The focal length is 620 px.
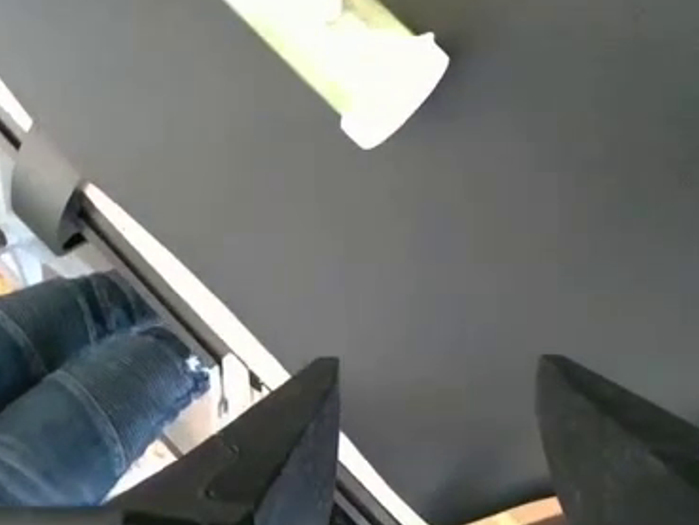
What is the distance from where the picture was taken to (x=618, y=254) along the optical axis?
0.145 meters

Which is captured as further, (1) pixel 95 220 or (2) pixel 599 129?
(1) pixel 95 220

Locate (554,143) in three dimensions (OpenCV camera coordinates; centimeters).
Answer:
(4.8, -2.8, 14.1)

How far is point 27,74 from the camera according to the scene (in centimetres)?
21.7

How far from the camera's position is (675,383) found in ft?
0.505

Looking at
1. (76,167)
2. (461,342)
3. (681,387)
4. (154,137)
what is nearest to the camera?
(681,387)

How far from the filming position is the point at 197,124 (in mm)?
191

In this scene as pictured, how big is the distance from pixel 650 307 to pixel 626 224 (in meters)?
0.023

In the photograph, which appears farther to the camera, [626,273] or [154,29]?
[154,29]

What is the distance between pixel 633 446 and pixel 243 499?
4.5 cm

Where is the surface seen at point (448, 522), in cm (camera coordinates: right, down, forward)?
(3.7, 9.7, 22.5)

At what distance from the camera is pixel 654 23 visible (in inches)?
4.72

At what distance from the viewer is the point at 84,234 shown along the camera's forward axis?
24.5 cm

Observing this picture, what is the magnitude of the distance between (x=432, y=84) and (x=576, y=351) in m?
0.081

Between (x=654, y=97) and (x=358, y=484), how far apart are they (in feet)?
0.584

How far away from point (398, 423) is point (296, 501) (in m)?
0.146

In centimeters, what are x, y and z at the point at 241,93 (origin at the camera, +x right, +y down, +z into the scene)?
(-3.1, -4.8, 17.8)

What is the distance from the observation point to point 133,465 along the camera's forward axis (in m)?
0.738

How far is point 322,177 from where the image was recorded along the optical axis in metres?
0.178

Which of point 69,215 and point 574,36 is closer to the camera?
point 574,36

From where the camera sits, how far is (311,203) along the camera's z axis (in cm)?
18.5

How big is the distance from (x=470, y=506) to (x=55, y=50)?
210 mm

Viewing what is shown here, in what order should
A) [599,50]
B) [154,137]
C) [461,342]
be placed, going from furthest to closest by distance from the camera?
1. [154,137]
2. [461,342]
3. [599,50]
